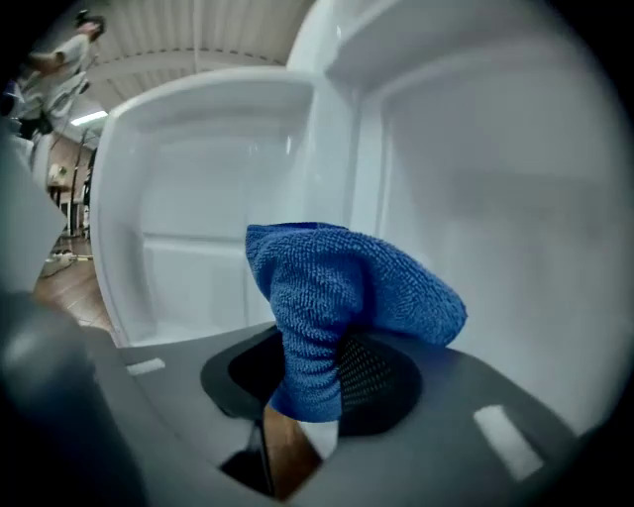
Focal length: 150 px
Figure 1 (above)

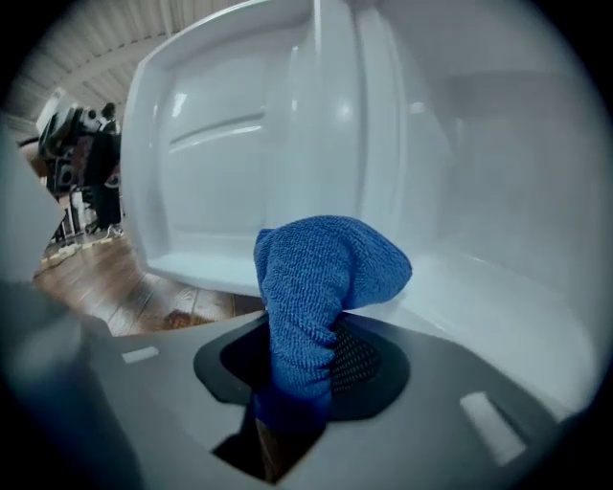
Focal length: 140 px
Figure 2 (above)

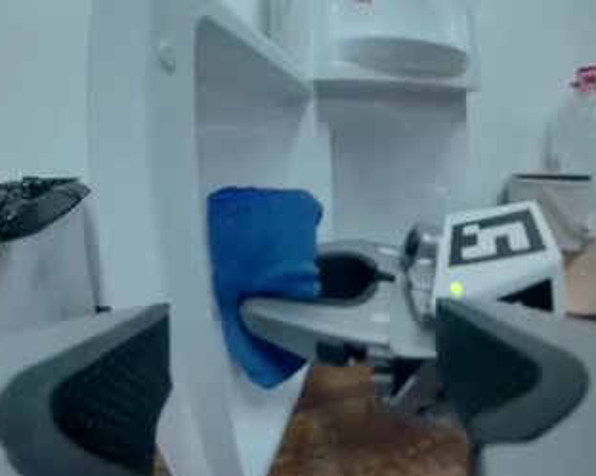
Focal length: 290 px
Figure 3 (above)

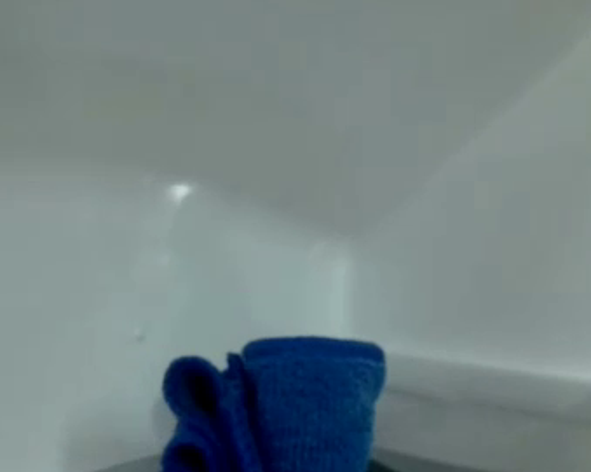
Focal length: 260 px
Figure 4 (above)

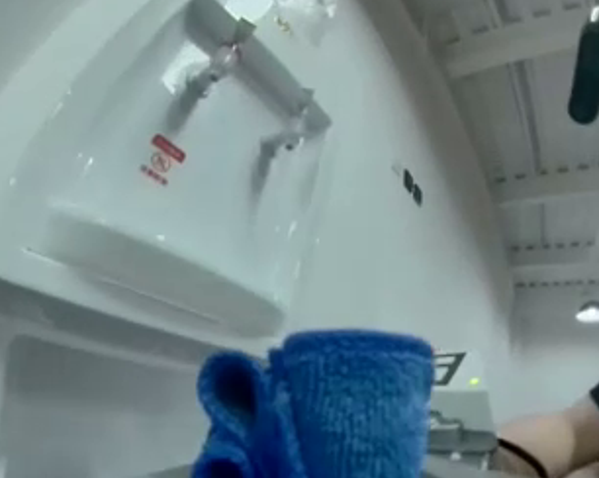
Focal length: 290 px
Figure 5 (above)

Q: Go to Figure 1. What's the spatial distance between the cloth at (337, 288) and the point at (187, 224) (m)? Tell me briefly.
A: About 0.16 meters.
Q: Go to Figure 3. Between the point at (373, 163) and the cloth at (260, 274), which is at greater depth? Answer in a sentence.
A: The point at (373, 163) is more distant.
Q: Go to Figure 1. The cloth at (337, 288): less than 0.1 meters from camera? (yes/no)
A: yes
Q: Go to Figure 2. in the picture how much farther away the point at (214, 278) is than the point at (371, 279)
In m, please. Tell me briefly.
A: About 0.06 meters.
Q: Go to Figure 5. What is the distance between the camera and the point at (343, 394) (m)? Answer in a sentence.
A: It's roughly 0.06 meters from the lens.
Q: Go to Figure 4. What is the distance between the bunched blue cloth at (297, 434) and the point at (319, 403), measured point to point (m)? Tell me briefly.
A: Just about 0.01 meters.
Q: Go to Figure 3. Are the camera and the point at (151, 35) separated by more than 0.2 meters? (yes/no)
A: no
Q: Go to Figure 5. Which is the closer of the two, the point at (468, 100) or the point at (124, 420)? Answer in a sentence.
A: The point at (124, 420) is closest.
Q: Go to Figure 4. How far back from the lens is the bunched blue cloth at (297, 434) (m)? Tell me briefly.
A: 0.05 meters.
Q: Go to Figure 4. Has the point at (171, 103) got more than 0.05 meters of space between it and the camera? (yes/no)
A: yes
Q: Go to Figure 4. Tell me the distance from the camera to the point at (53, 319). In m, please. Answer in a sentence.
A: I'd estimate 0.08 meters.
